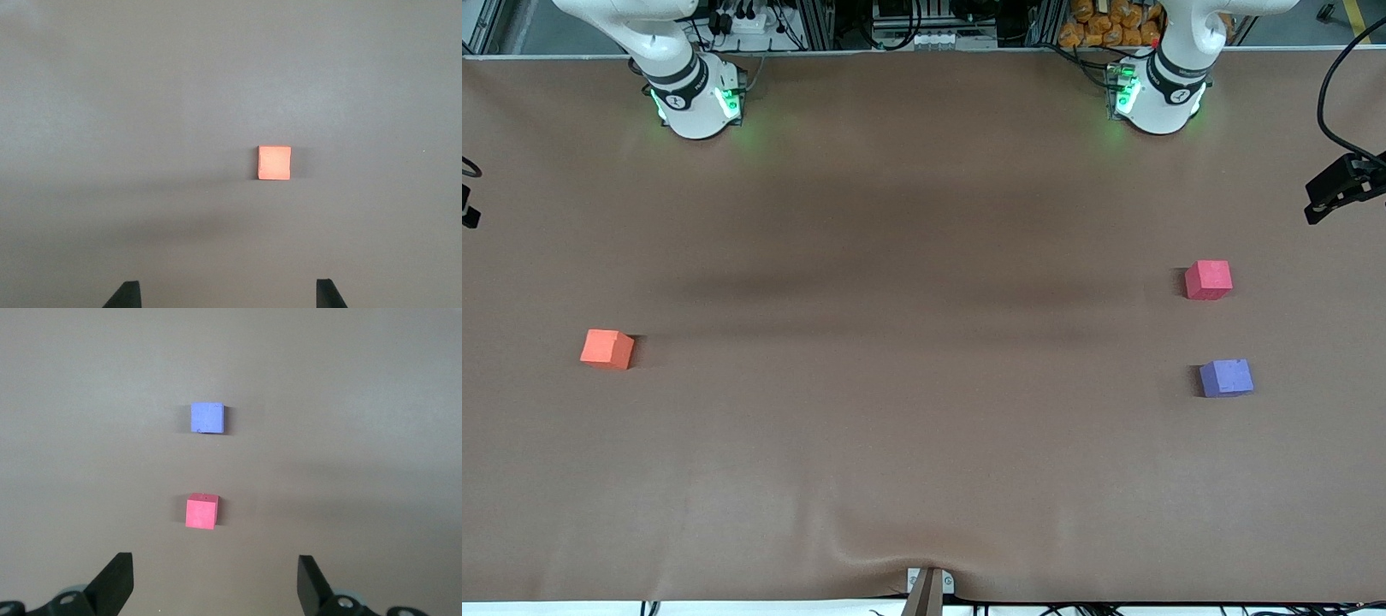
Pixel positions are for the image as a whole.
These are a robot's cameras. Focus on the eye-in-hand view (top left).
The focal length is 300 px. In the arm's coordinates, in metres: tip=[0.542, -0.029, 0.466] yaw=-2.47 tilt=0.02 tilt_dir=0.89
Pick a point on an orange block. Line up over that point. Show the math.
Orange block: pixel (273, 163)
Where the gripper would land: (246, 177)
Error right in the picture ≈ 0.054 m
Error up in the picture ≈ 0.031 m
Picture right, in the arm's axes = (cos(yaw), sin(yaw)) = (cos(-2.47), sin(-2.47)) = (-0.783, -0.622)
Picture up, in the arm's axes = (-sin(yaw), cos(yaw)) = (0.622, -0.783)
Move = error right * picture right + error up * picture up = 0.054 * (-0.783, -0.622) + 0.031 * (0.622, -0.783) = (-0.023, -0.058) m
New position = tip + move = (0.542, -0.029) + (-0.023, -0.058) = (0.519, -0.087) m
Distance to move = sqrt((-0.023)^2 + (-0.058)^2) = 0.062 m
Lined up before moving (within 0.02 m)? 0.062 >= 0.02, so no
